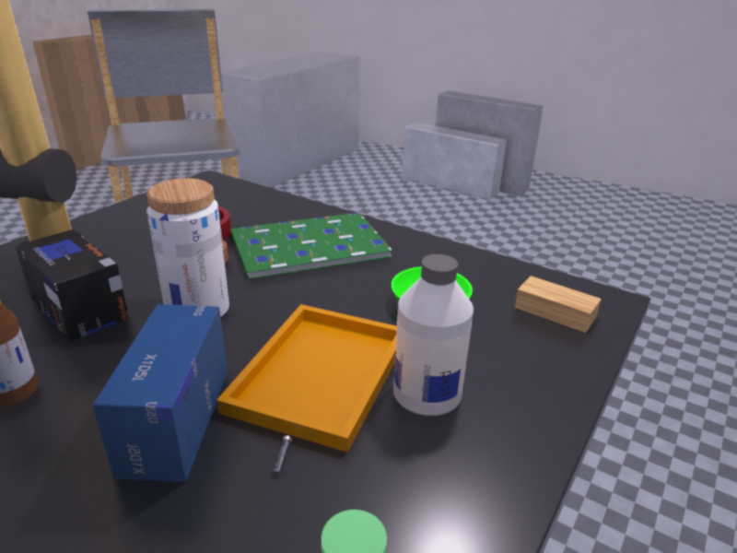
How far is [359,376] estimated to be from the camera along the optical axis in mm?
560

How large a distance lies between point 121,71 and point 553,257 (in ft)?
5.791

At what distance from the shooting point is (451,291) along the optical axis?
47.8 cm

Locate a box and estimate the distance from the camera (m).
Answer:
[73,283], 0.580 m

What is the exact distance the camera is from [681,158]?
9.353 feet

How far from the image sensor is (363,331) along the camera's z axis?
0.623 metres

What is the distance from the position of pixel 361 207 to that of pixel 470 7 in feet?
4.077

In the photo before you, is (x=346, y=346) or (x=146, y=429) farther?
(x=346, y=346)

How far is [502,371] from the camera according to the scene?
1.891 feet

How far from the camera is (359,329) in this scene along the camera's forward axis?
623 millimetres

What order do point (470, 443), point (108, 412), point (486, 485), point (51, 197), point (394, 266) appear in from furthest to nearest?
point (394, 266) → point (51, 197) → point (470, 443) → point (486, 485) → point (108, 412)

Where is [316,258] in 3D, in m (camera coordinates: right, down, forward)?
(-0.068, -0.023, 0.753)

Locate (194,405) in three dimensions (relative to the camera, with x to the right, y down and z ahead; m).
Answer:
(-0.140, 0.104, 0.465)

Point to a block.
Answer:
[557, 303]

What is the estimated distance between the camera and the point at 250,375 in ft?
1.785

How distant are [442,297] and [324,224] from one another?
402 mm

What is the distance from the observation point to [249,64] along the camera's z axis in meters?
3.740

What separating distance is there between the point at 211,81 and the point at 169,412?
2000 mm
